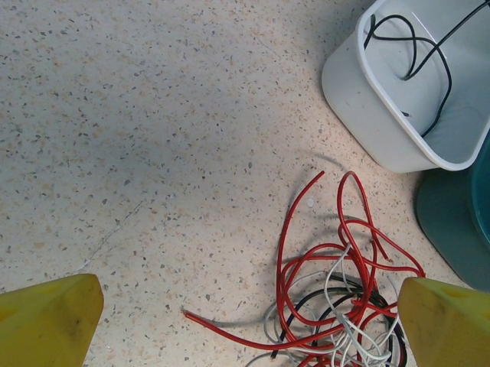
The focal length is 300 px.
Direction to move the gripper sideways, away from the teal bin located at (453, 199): left.
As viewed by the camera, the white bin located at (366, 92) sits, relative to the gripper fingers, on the right.
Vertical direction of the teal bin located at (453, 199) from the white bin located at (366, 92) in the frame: down
